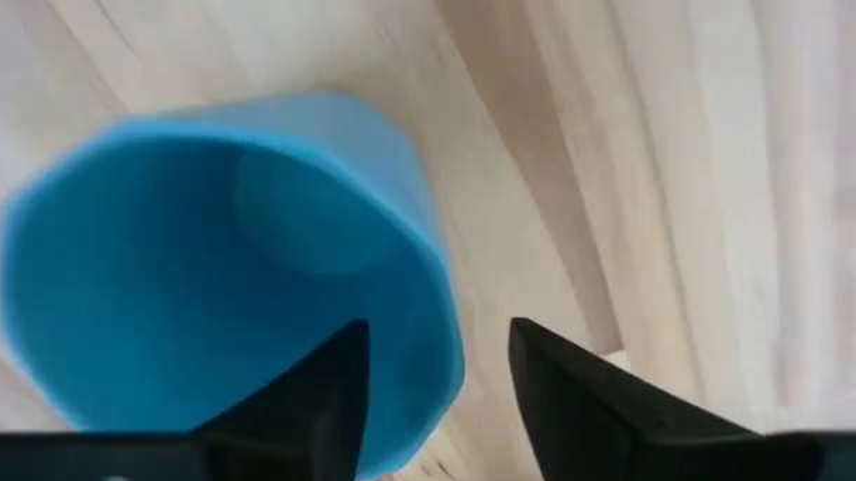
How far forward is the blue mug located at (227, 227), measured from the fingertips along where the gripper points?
2.1 inches

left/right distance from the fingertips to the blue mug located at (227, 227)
left 2.7 inches

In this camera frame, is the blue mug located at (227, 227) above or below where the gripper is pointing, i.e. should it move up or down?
up

